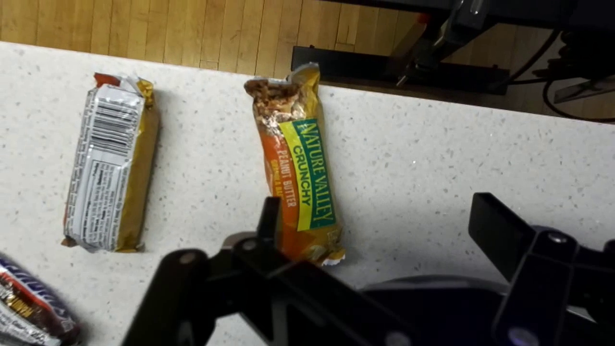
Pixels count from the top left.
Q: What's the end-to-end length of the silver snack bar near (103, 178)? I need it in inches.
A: ~4.4 inches.
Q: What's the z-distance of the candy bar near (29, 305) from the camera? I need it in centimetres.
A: ~23.3 centimetres.
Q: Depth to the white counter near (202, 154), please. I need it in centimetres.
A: ~23.8 centimetres.
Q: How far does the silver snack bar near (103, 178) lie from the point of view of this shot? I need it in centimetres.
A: ~21.5 centimetres.
